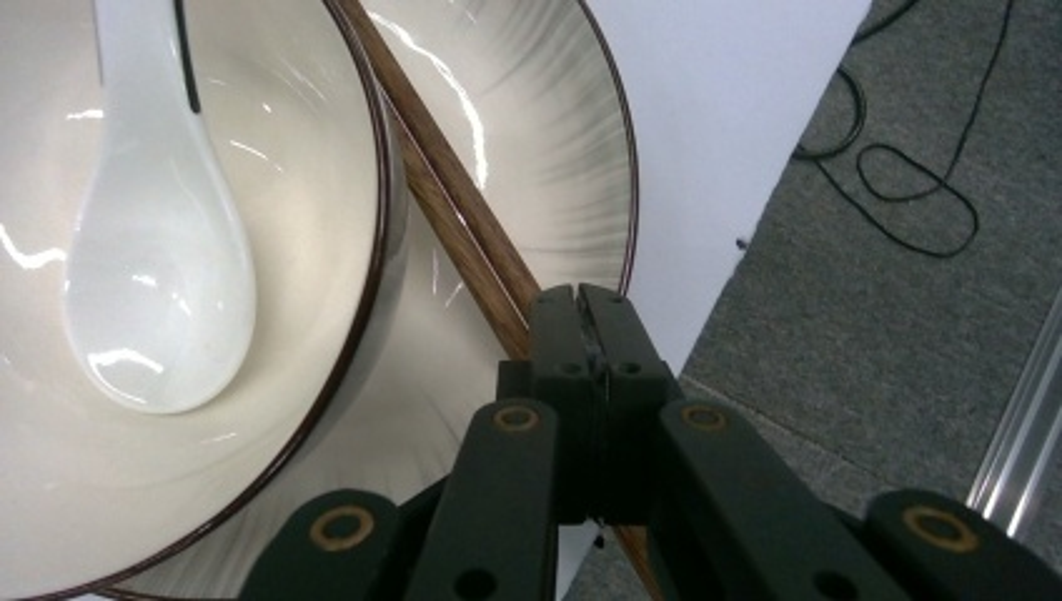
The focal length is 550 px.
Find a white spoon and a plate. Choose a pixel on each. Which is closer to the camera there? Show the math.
White spoon: pixel (156, 269), depth ~ 11.6 cm
Plate: pixel (539, 138), depth ~ 14.5 cm
Compare the depths: 11.6 < 14.5
Closer: white spoon
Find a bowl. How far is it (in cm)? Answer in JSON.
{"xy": [301, 376], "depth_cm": 12.5}
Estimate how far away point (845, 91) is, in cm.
85.6
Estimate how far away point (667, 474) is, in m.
0.071
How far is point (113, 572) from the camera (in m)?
0.087
